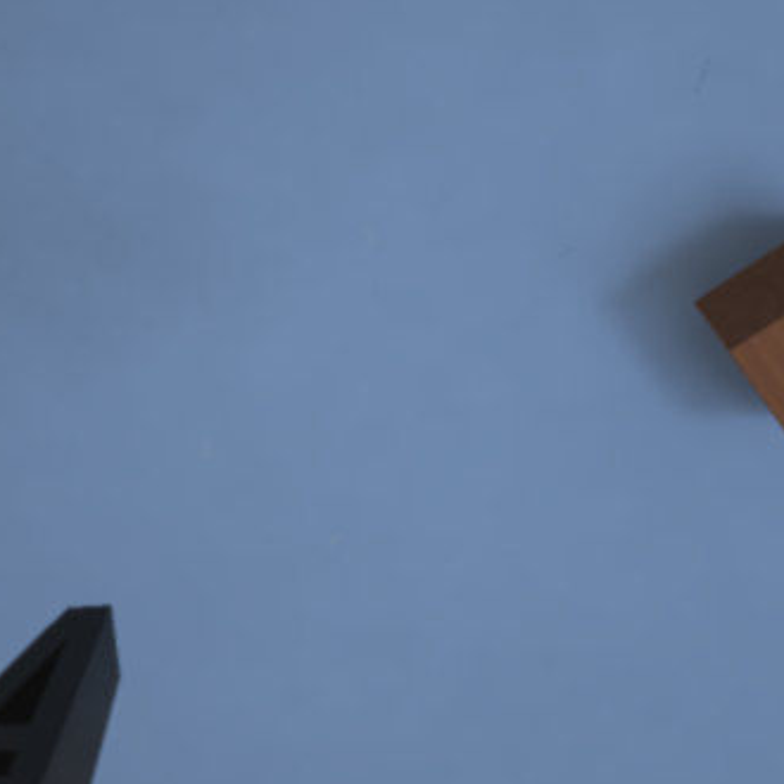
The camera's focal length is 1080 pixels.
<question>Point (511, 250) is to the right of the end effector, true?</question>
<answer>yes</answer>
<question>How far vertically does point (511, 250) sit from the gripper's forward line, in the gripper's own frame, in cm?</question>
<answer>0.7 up</answer>
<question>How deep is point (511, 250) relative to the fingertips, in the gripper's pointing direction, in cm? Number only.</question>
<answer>9.2</answer>
